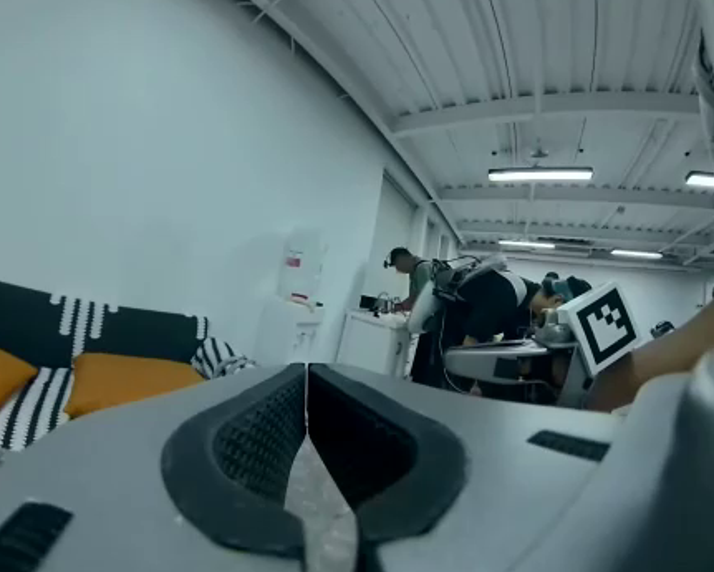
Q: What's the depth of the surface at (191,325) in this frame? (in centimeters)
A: Its depth is about 117.2 centimeters.
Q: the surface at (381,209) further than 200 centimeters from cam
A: Yes.
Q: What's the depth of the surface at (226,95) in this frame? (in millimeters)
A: It's about 1098 millimeters away.
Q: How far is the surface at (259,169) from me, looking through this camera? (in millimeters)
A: Looks like 1421 millimeters.
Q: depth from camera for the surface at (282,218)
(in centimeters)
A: About 166.2 centimeters.
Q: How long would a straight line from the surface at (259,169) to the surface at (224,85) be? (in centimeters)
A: Straight line: 59.5 centimeters.
